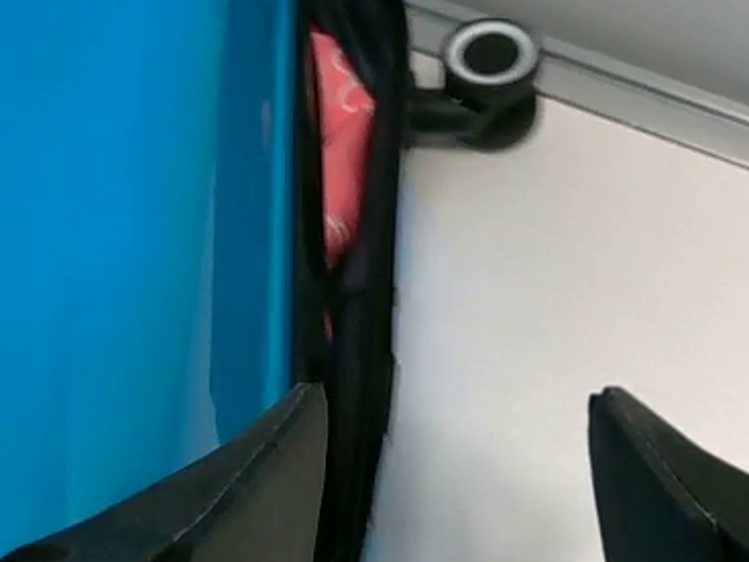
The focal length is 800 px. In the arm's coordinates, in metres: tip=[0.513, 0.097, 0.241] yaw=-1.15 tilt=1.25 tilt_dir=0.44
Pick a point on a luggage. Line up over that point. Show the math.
Luggage: at (29, 178)
Where the gripper would land: (491, 538)
Gap right in the picture ≈ -0.108 m
Gap up in the picture ≈ 0.066 m
Picture right, in the arm's axes = (cos(yaw), sin(yaw)) = (cos(-1.15), sin(-1.15)) = (0.408, -0.913)
Picture up, in the arm's axes = (-sin(yaw), cos(yaw)) = (0.913, 0.408)
Move = gap right × picture right + gap up × picture up = -0.108 × (0.408, -0.913) + 0.066 × (0.913, 0.408) = (0.016, 0.126) m
Goal = tip + move = (0.513, 0.097) + (0.016, 0.126) = (0.529, 0.223) m
Length of the move = √(0.016² + 0.126²) = 0.127 m
Lined up before moving (within 0.02 m)? 0.127 ≥ 0.02, so no
